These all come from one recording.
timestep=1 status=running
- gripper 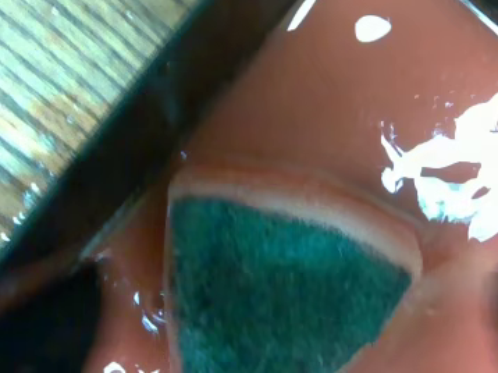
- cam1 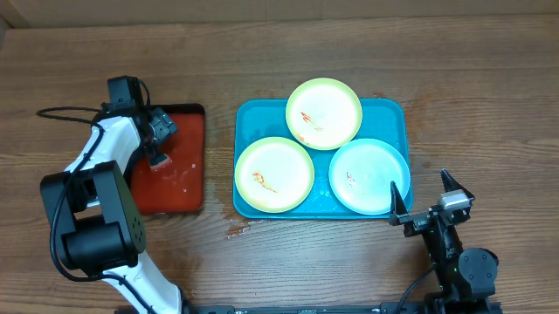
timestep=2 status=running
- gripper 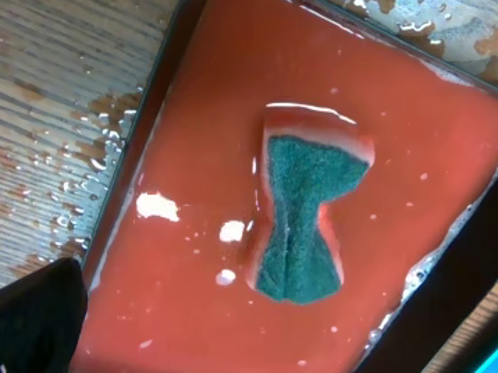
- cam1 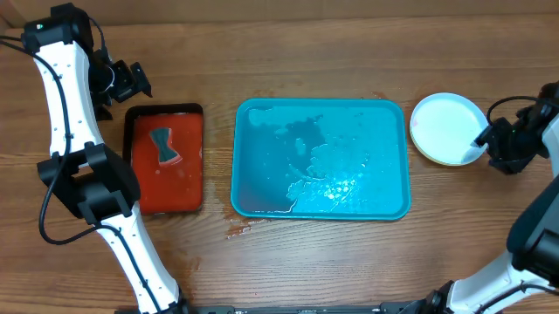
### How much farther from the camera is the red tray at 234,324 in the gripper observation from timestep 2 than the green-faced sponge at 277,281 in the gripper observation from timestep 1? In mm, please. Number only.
169

